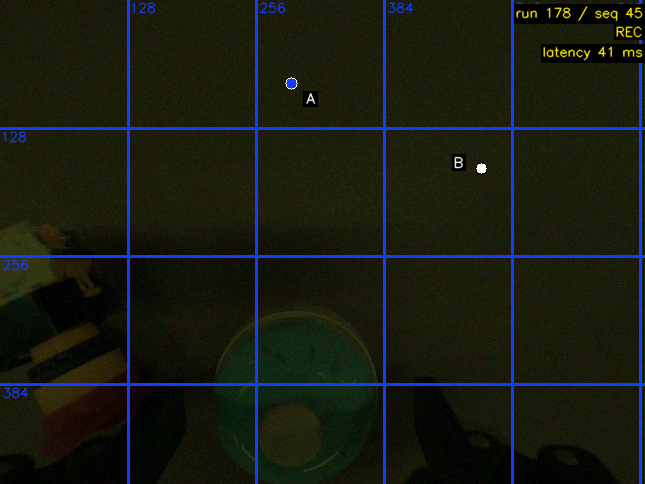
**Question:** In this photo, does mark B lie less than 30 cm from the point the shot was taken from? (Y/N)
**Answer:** Y

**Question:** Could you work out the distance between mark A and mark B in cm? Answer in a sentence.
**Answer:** The Euclidean distance from mark A to mark B measures 8.5 cm.

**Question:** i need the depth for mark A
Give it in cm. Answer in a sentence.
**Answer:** The camera sees mark A at a depth of 15.6 cm.

